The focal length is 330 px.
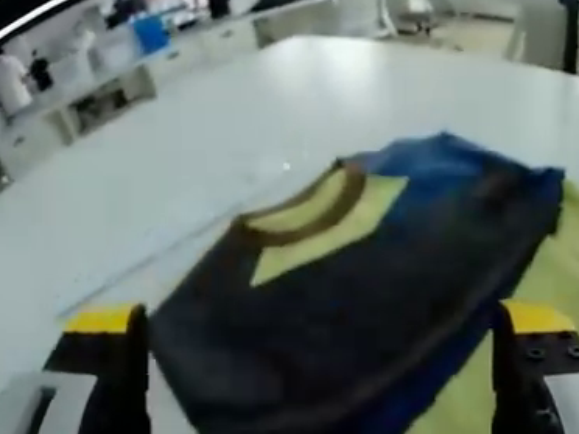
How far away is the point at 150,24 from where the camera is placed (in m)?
1.776

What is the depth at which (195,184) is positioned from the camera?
0.373m

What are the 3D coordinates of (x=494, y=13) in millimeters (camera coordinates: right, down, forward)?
(2712, -2638, 3150)

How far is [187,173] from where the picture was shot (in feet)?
1.307

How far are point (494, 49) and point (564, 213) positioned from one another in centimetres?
330.8

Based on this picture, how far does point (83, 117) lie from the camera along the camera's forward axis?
345.5 centimetres

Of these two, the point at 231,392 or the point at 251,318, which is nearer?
the point at 231,392

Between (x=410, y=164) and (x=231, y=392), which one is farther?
(x=410, y=164)

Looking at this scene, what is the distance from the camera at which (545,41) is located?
4.081ft

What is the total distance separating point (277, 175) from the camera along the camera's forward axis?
0.342 metres

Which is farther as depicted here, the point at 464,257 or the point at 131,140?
the point at 131,140

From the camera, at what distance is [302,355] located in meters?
0.183

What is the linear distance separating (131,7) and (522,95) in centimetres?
582.5

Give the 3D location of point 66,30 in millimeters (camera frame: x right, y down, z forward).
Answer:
(-4213, -3156, 4297)

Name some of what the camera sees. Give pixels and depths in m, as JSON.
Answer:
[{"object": "counter", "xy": [274, 98], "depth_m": 0.520}]

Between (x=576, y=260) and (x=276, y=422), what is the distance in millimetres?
214

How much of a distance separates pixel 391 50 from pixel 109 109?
4.130 m

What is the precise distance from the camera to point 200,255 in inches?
10.94
